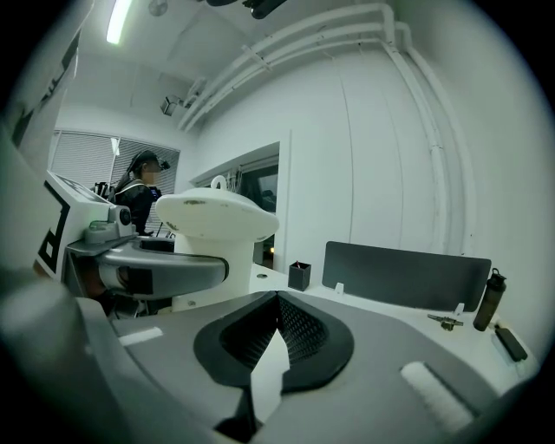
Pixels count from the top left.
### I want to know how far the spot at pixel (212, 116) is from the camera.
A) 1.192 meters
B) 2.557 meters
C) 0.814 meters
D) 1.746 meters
D

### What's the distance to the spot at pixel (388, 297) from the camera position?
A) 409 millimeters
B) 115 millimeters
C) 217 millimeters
A

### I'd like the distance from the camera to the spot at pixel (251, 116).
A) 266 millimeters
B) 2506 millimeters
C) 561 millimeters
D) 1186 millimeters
D

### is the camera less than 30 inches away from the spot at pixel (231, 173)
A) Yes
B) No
B

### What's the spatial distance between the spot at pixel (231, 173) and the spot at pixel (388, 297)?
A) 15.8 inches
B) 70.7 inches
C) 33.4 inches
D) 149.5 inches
B

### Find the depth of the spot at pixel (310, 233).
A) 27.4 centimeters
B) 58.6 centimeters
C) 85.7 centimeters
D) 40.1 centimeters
C

